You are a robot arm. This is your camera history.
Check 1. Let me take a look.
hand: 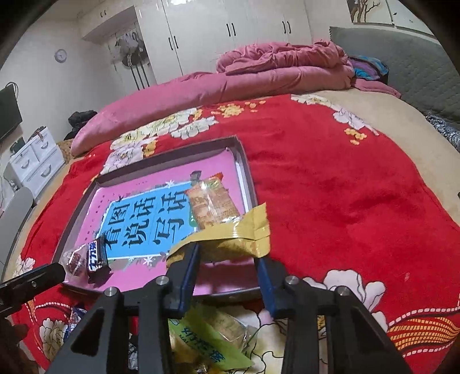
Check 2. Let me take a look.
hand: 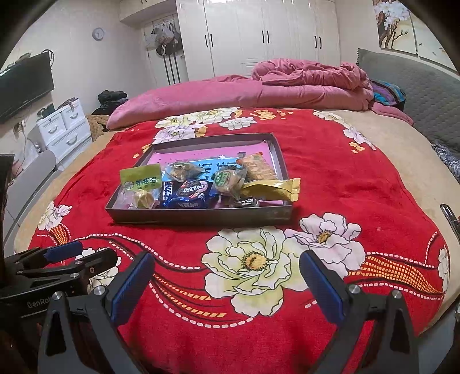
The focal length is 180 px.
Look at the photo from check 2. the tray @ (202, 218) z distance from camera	23.5cm
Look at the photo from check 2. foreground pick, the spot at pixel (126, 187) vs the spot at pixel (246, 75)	The spot at pixel (126, 187)
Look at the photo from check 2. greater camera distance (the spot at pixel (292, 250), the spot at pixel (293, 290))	The spot at pixel (292, 250)
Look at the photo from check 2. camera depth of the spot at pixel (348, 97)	64.8cm
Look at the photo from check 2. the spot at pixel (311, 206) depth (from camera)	23.9cm
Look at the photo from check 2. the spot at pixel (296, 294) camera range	15.6cm
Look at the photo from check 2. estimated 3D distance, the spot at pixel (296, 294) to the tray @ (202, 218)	15.1cm
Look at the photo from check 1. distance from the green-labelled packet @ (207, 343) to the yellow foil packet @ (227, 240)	7.5cm
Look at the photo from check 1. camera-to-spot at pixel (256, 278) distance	13.9cm
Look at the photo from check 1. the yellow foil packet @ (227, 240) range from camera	10.8cm
